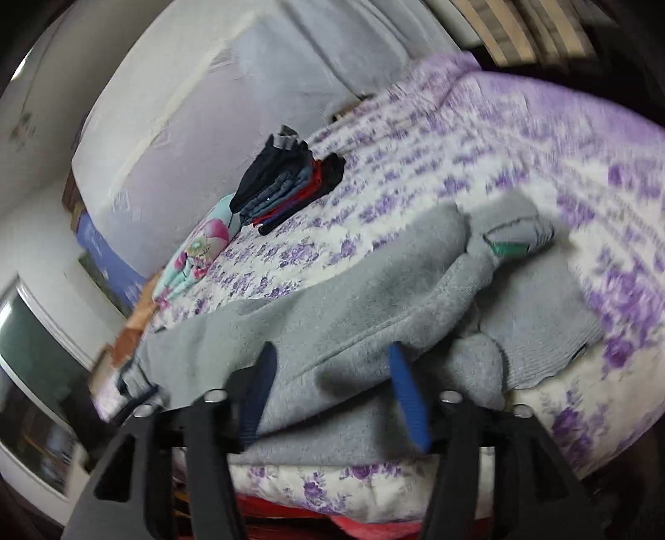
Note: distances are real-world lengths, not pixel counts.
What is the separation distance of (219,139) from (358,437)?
108.3 cm

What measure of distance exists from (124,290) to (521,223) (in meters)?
2.10

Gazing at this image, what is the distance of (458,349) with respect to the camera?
0.393 ft

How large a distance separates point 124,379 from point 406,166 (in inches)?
27.17

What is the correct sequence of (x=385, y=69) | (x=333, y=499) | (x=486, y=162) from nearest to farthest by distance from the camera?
(x=333, y=499)
(x=486, y=162)
(x=385, y=69)

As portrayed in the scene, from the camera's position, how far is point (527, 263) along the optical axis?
0.400ft

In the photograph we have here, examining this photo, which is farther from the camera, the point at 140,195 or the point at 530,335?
the point at 140,195

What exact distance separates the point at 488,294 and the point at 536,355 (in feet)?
0.15

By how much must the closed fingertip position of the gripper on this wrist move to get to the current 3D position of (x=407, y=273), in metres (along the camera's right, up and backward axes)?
(0.040, 0.042, -0.012)

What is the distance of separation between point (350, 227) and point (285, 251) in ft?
0.46

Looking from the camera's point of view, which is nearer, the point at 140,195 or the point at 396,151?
the point at 396,151

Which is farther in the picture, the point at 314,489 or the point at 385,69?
the point at 385,69

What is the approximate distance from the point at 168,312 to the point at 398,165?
0.84m

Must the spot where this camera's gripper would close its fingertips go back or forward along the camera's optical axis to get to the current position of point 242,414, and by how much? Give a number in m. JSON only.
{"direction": "back", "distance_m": 0.060}

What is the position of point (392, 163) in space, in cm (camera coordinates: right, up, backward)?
(11.2, 23.2, -45.0)

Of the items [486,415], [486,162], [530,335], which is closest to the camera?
[486,415]

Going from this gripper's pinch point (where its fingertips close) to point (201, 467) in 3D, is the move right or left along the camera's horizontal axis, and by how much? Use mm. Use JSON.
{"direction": "left", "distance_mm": 34}

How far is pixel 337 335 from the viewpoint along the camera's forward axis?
0.14 m

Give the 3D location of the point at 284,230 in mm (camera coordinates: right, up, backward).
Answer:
(-109, 114, -540)

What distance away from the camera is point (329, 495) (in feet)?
0.41

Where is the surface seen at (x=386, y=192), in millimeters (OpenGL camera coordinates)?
(78, 137, -366)

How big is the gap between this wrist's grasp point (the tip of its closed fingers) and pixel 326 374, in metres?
0.01

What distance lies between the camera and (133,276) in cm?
130.5

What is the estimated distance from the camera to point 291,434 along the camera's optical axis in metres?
0.15

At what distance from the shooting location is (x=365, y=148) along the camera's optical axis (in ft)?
2.03

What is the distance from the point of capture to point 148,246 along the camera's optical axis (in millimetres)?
1119

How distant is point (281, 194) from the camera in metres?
0.59
